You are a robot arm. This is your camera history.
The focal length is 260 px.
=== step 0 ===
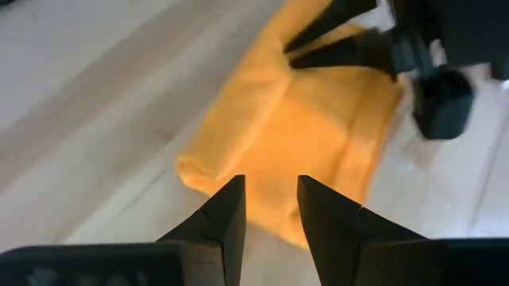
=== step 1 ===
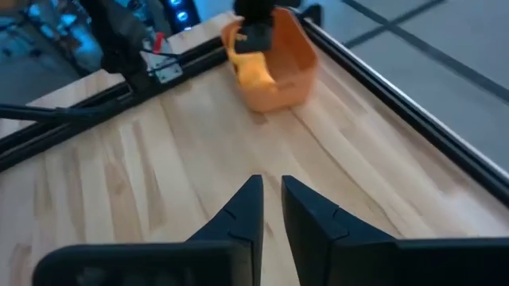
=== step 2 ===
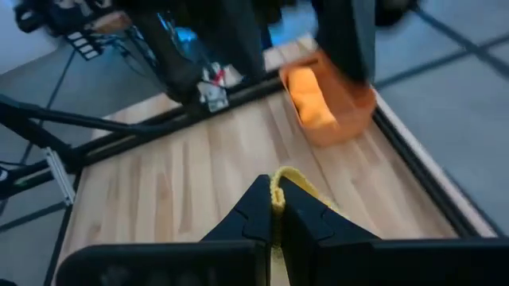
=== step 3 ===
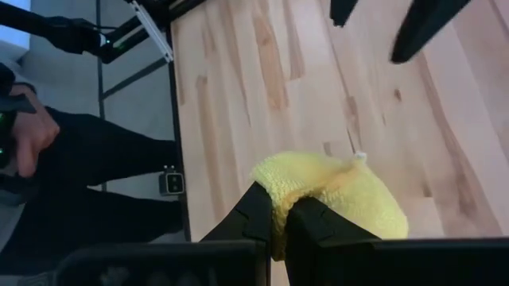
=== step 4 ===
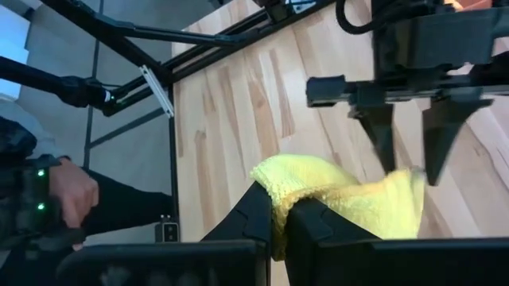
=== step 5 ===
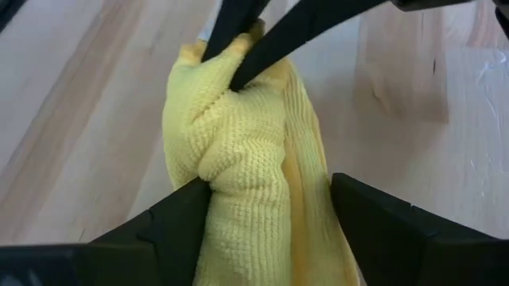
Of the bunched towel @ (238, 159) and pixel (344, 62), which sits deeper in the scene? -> pixel (344, 62)
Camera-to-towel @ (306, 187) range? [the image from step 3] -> 92 mm
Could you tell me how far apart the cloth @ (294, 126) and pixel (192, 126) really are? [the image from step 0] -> 77 mm
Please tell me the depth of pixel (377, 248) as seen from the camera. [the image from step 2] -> 38 mm
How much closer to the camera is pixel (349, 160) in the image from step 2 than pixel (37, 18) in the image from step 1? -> 727 mm
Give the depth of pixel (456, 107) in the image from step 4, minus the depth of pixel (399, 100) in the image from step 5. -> 60 mm
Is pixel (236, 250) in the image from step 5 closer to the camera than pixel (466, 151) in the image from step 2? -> yep
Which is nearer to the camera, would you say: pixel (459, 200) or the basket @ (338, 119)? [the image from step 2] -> pixel (459, 200)
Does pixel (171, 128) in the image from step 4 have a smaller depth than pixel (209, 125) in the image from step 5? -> nope
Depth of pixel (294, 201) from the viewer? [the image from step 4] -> 80 mm
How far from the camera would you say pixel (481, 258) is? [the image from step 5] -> 47 mm
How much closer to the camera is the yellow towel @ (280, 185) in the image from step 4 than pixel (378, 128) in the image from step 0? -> 118 mm
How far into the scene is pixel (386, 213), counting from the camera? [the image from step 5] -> 74 mm
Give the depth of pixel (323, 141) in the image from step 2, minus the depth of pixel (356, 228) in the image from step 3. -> 442 mm
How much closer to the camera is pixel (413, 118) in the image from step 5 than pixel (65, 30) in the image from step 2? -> 1287 mm
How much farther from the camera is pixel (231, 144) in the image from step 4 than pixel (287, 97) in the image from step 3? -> 121 mm
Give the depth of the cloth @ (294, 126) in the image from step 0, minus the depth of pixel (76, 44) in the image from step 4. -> -2856 mm
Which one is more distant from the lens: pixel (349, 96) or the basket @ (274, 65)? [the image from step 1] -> the basket @ (274, 65)
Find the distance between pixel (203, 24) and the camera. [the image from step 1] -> 671 mm
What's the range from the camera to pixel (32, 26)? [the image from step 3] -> 621 mm
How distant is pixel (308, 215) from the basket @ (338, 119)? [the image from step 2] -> 430 mm
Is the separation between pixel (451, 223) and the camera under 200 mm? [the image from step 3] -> nope
